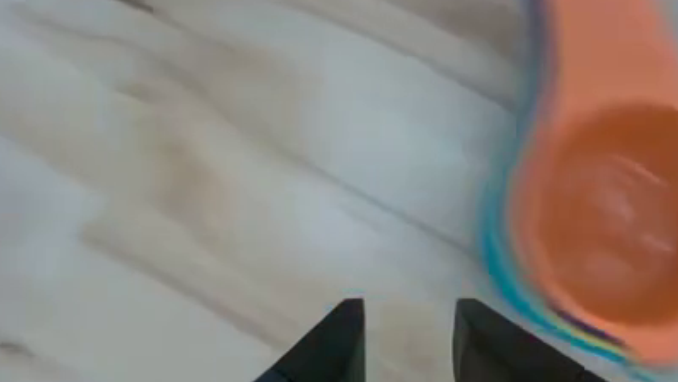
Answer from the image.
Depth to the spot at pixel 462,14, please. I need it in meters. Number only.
0.232
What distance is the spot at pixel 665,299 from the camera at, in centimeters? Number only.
15.0
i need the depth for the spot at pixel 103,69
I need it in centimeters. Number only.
24.6
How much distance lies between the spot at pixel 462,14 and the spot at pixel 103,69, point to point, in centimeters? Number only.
15.6
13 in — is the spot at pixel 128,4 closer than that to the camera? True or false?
true
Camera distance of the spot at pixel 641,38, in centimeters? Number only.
16.1
